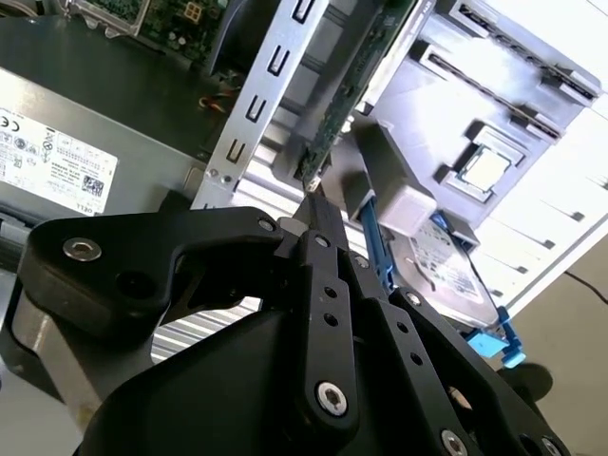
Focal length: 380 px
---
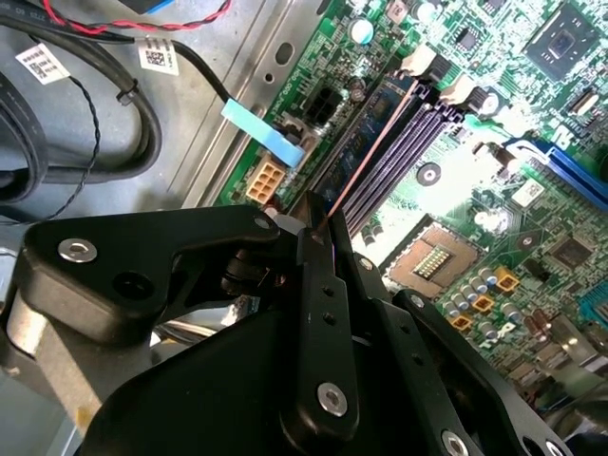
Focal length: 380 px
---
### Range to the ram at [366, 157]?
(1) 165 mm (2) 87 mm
(1)

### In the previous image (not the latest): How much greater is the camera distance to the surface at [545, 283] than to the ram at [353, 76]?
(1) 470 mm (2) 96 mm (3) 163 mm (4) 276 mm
(3)

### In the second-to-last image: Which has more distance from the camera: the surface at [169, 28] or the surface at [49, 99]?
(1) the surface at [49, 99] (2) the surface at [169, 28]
(2)

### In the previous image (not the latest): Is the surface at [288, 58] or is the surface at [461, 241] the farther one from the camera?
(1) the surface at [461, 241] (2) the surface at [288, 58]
(1)

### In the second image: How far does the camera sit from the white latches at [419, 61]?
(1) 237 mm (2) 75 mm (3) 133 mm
(3)

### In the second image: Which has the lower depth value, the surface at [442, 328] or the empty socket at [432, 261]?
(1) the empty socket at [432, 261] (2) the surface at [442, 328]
(2)

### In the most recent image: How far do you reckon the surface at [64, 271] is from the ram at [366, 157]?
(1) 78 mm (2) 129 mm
(2)

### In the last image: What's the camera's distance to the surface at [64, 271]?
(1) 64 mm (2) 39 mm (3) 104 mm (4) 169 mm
(1)

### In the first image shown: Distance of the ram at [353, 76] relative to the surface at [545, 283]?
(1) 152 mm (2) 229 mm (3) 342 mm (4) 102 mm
(3)

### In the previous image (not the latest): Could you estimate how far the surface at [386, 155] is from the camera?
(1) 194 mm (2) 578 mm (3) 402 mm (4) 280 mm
(4)

